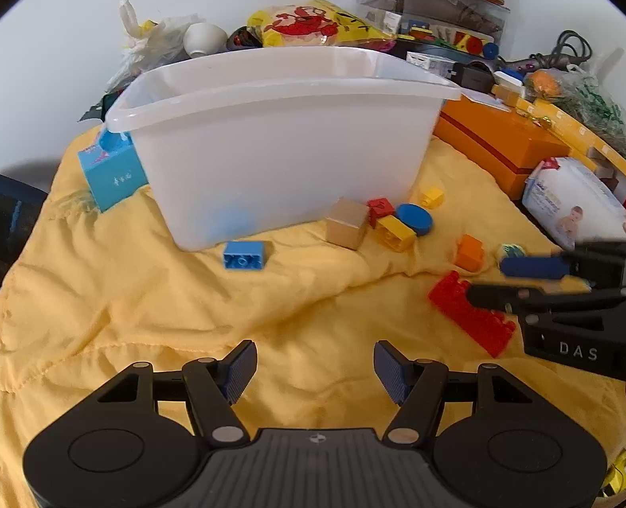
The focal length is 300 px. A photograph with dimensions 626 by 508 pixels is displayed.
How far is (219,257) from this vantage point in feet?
0.790

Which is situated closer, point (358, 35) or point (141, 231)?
point (141, 231)

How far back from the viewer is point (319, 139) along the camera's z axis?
0.205m

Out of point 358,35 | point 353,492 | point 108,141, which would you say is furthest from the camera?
point 358,35

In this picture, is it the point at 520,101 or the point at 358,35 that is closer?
the point at 520,101

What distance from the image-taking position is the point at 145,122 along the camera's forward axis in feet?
0.460

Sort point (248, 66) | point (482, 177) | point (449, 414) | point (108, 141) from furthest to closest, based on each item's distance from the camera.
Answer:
1. point (482, 177)
2. point (248, 66)
3. point (108, 141)
4. point (449, 414)

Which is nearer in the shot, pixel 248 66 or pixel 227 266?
pixel 227 266

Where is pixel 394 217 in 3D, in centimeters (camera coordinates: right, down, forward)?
(7.3, -3.4, 26.3)

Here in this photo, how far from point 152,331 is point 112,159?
21.5 centimetres

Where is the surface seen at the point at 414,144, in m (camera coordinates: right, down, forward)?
(0.089, -0.098, 0.239)

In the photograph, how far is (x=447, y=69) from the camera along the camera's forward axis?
1.335ft

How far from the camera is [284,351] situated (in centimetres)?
18.5

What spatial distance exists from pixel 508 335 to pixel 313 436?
0.633 ft

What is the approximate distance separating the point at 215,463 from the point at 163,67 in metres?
0.340

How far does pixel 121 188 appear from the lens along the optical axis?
0.291 metres

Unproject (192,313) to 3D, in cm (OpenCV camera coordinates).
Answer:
(-8.6, 4.1, 19.8)

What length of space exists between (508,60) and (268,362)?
0.727m

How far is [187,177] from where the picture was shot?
191 mm

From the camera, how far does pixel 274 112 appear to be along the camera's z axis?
0.176 meters

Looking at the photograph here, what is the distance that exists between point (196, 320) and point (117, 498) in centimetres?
17.0

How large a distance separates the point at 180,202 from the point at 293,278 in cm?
10.5

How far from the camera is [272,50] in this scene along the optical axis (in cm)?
27.1
